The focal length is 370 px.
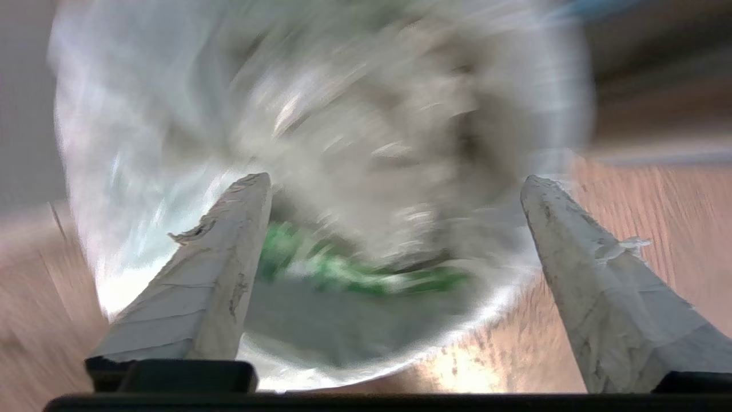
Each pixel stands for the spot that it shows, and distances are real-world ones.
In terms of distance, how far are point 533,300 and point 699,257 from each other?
8.58 inches

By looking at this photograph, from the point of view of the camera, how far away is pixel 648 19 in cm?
26.4

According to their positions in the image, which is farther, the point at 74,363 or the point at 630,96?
the point at 74,363

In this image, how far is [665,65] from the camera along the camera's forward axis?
0.875ft

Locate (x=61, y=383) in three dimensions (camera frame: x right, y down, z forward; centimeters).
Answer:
(-42.2, 24.5, 50.5)

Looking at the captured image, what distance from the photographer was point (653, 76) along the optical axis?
279mm

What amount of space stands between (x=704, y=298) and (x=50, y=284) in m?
0.861

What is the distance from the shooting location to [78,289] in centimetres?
48.8

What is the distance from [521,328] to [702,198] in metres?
0.280

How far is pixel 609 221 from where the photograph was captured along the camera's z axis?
1.524ft

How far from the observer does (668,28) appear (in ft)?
0.831

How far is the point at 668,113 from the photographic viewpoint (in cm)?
29.4

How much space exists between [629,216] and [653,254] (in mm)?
61

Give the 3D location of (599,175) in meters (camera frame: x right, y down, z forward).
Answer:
(0.291, -0.039, 0.459)

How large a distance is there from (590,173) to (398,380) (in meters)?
0.365

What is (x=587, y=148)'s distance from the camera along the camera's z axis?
43.2 centimetres

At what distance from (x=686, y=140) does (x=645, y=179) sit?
17.3 centimetres

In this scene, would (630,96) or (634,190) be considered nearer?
(630,96)

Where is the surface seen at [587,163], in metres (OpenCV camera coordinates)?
(0.275, -0.054, 0.459)

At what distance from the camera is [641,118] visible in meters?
0.323
